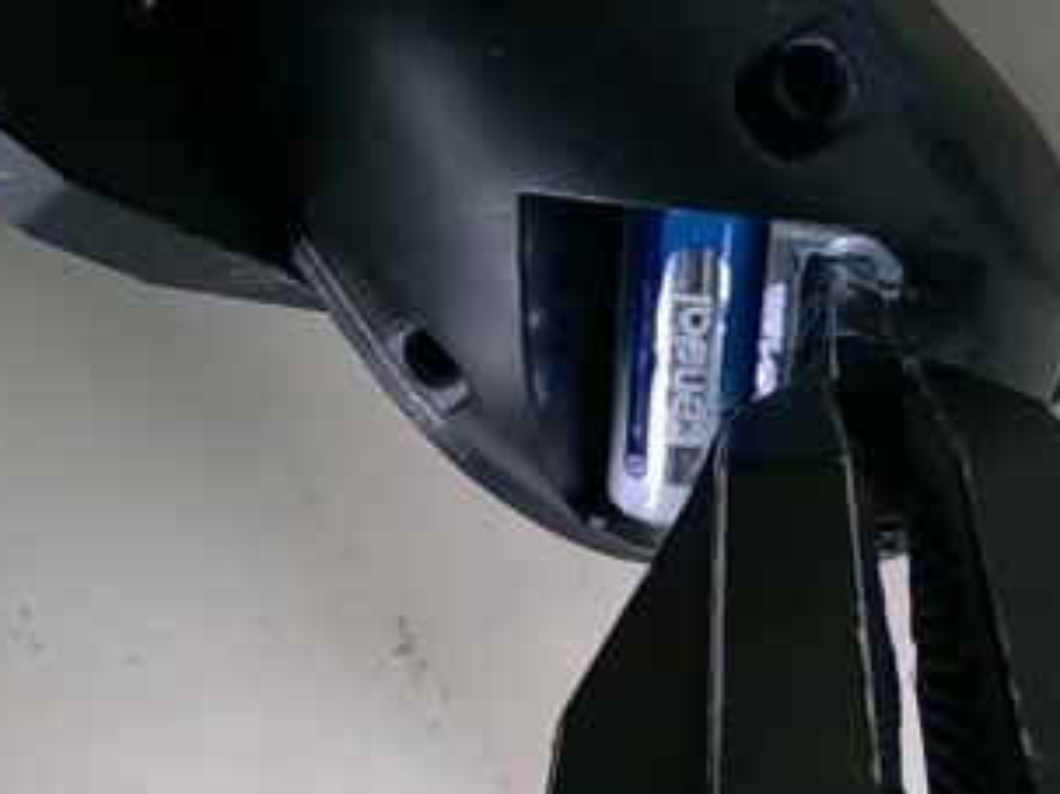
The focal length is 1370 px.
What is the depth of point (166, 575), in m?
0.160
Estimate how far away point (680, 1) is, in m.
0.101
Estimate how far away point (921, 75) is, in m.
0.100
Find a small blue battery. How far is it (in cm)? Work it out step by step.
Position in the image: (690, 264)
Opposite edges: (621, 363), (753, 373)
Span in pixels = sqrt((753 - 621)^2 + (373 - 363)^2) = 132 px
Physical span: about 1.1 cm
Depth = focal length * physical span / span in pixels = 1370 * 1.1 / 132 = 11.4 cm
